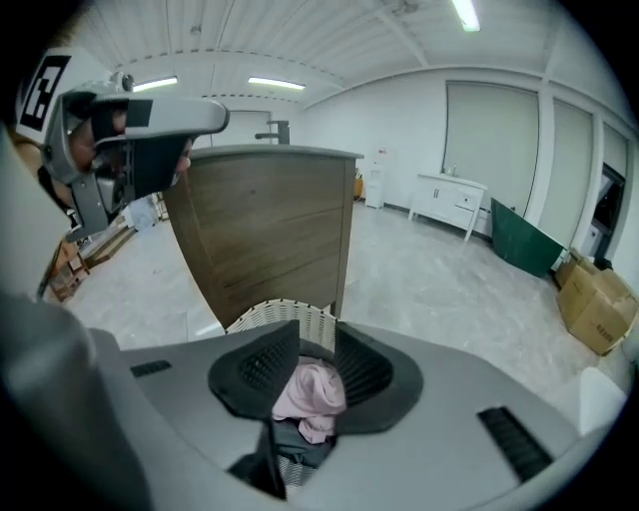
(1) distance from camera to the spot at x=383, y=199 (centimetres)? Use a full sentence.
Solution: The spot at x=383, y=199 appears at a camera distance of 298 cm.
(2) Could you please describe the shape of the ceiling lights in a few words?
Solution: Long and narrow rectangles
(3) Depth reading at the white wicker basket seen at x=275, y=314 (centimetres)? Use a full sentence.
Solution: The white wicker basket seen at x=275, y=314 sits 38 cm from the camera.
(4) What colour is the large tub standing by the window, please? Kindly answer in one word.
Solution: Green
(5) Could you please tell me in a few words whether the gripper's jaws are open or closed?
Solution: They are open
(6) which of the spot at x=251, y=255 and the spot at x=414, y=254 does the camera see from farther away
Use a full sentence.
Solution: Of the spot at x=251, y=255 and the spot at x=414, y=254, the one farther from the camera is the spot at x=414, y=254.
(7) At what distance from the camera does the spot at x=408, y=186 appear (centimetres)? Use a full sentence.
Solution: The distance between the lens and the spot at x=408, y=186 is 249 cm.
